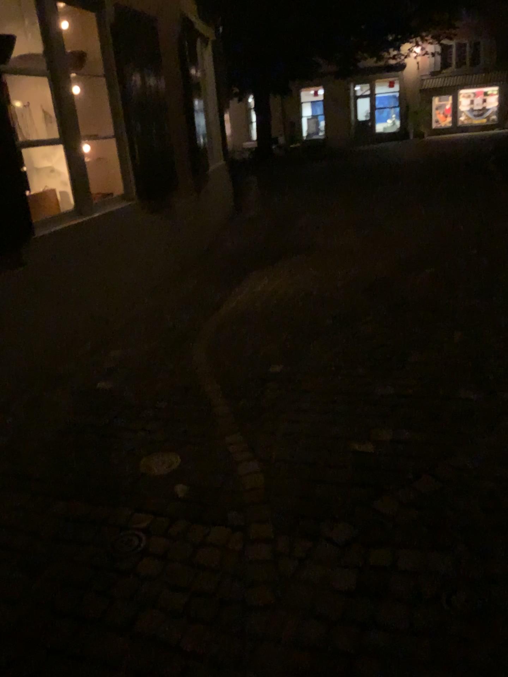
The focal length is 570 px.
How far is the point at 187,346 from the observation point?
12.7 feet

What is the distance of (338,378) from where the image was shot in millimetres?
3230

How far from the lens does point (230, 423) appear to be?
2.90m

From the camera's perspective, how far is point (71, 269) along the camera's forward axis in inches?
152

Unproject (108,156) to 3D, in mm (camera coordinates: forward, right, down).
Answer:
(4668, -1187, -1440)

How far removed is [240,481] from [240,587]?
569 millimetres

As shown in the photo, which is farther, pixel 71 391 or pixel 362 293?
pixel 362 293

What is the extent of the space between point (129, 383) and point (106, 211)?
1.63 m

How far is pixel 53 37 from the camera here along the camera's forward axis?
3.78 metres

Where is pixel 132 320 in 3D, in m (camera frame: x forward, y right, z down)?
(4.26, -0.90, -0.08)

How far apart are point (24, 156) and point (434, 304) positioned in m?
2.95

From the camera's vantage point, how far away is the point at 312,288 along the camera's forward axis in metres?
4.83

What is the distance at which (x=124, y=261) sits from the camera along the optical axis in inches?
180

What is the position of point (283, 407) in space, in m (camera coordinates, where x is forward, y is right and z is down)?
(2.99, 0.16, 0.40)

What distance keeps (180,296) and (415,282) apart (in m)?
1.97

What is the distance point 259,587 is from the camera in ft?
6.22

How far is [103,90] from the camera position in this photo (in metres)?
4.61

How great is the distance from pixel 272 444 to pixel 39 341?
1.70 meters

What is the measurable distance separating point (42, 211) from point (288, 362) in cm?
183
